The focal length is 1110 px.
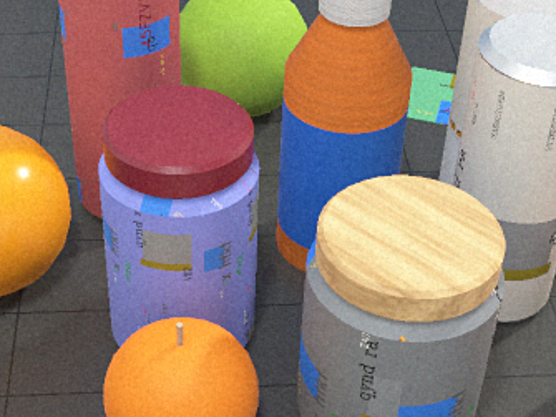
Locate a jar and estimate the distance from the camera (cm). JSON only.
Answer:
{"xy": [180, 210], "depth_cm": 41.3}

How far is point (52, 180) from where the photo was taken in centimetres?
48.4

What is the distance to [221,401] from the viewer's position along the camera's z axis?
1.327ft

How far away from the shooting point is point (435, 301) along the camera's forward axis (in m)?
0.378

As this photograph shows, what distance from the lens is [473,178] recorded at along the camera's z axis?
463 mm

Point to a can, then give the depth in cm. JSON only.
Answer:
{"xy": [115, 34], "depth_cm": 47.7}

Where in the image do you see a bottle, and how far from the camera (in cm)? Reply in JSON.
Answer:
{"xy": [341, 103], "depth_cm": 46.3}

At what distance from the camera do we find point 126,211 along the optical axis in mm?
418

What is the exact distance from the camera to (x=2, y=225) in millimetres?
462

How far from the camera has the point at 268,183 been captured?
0.580 metres
